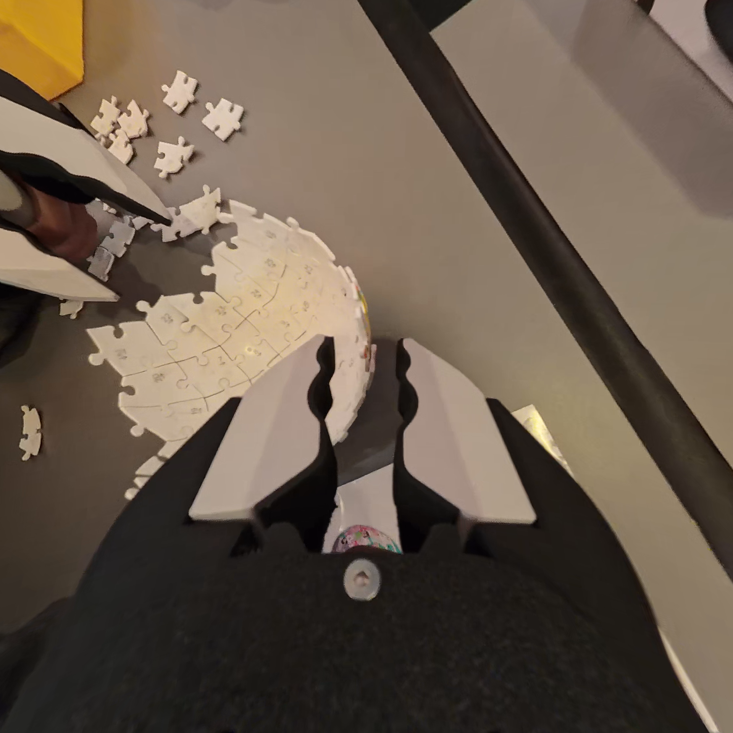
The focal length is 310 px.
- measured depth of the spot at (125,636): 4.4 cm
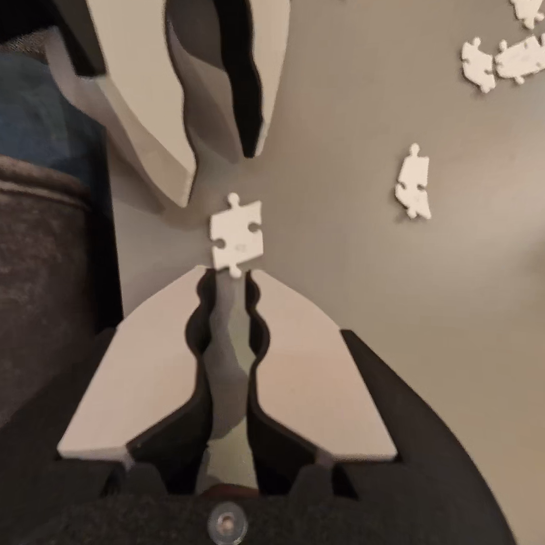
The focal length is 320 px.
- measured depth of the spot at (179,230): 15.1 cm
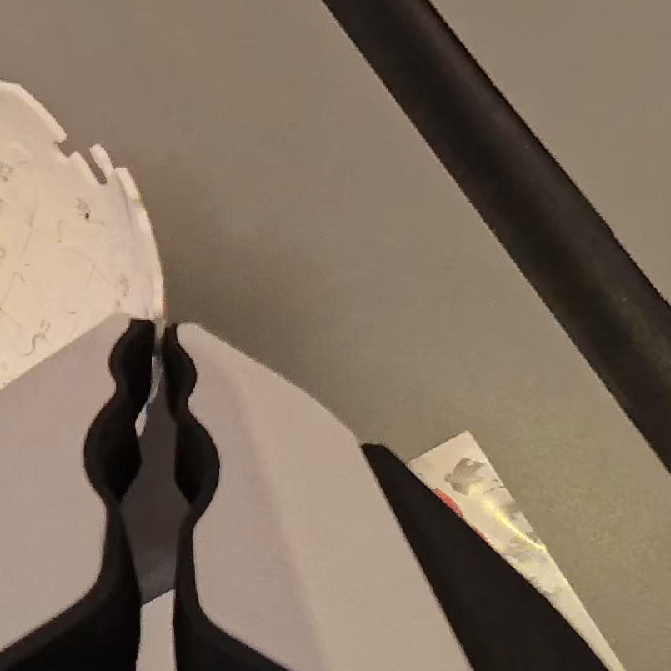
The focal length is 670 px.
- measured depth of the spot at (343,542): 8.1 cm
